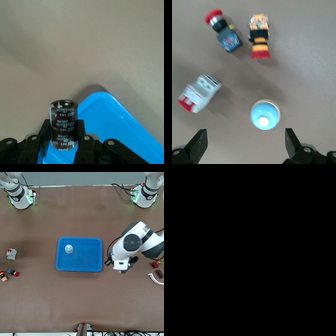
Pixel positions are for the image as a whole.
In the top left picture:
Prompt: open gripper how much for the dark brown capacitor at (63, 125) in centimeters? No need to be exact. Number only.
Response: 3

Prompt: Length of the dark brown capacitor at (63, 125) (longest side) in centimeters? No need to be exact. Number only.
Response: 5

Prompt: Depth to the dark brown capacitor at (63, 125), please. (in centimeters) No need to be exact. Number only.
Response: 14

